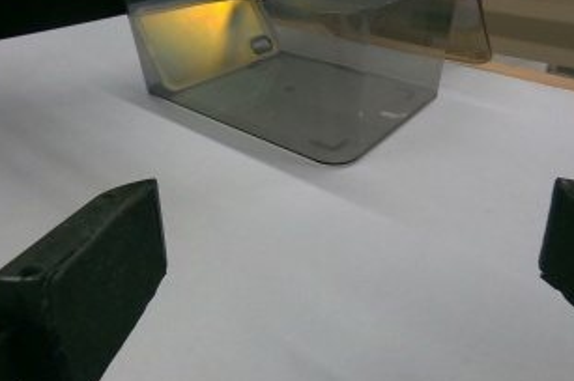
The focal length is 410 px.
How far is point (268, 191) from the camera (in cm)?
24.7
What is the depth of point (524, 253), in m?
0.204
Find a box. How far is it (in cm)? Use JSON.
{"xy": [294, 45], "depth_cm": 23.6}
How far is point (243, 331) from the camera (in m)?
0.167
